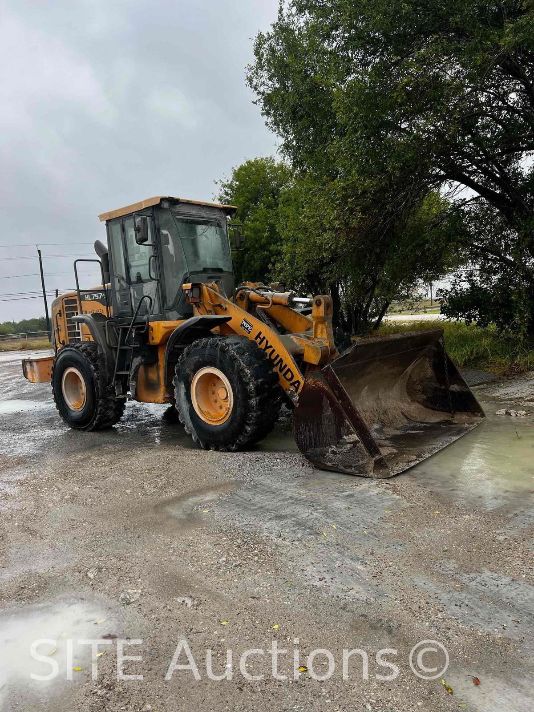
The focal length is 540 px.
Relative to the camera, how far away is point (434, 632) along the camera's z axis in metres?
2.55

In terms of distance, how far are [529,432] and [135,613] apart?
4657mm

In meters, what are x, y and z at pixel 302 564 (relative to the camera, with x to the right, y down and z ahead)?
(0.22, 1.25, 3.24)

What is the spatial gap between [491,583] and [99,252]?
657cm

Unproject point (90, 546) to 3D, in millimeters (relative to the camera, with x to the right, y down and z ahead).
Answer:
(-1209, 1307, 3689)

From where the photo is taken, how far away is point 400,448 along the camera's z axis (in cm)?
515

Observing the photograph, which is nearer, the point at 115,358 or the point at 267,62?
the point at 115,358

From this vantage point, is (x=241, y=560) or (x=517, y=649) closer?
(x=517, y=649)

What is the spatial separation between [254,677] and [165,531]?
1.65m

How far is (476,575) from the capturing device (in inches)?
119

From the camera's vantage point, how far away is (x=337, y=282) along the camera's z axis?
1502 centimetres

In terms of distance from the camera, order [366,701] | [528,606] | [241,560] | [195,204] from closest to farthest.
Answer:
[366,701] < [528,606] < [241,560] < [195,204]

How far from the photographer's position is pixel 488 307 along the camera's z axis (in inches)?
413

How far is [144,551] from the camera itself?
11.6ft

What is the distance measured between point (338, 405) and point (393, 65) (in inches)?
272

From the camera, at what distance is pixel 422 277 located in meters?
12.9

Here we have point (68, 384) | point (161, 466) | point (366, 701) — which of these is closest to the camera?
point (366, 701)

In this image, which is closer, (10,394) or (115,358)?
(115,358)

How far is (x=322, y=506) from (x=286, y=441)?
2.17 m

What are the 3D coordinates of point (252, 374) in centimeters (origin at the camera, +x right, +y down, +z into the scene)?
(-14, 18, 536)

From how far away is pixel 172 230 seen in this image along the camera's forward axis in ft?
21.6

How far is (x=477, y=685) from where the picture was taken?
221 centimetres

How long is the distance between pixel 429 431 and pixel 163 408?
204 inches
